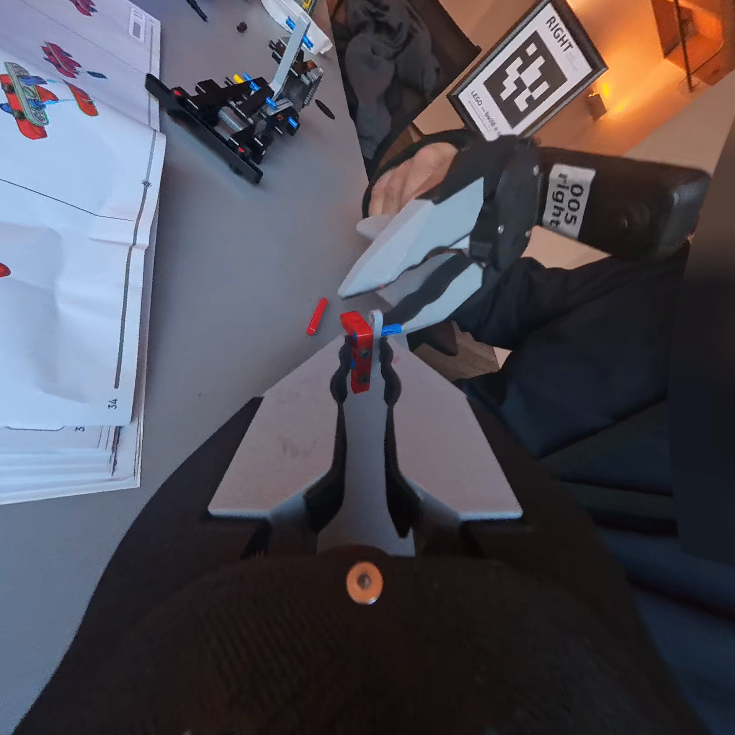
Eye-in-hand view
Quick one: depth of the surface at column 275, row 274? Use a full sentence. The surface at column 275, row 274 lies at roughly 8.5 in from the camera.
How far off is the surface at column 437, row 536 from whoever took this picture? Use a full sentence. The camera depth at the surface at column 437, row 536 is 2.3 in.
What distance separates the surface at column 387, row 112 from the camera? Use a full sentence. From where the picture was taken, the surface at column 387, row 112 is about 37.6 in away.
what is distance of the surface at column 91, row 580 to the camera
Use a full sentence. The z-distance from the camera to the surface at column 91, row 580 is 3.8 in.
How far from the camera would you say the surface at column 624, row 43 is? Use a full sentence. Looking through the camera, the surface at column 624, row 43 is about 162.1 in away.
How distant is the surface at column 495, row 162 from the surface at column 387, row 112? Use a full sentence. Measured in 3D, the distance from the surface at column 387, row 112 to the surface at column 495, row 162 is 41.0 in.
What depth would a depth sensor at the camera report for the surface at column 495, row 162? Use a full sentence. From the viewpoint of this photo, the surface at column 495, row 162 is 6.6 in away.
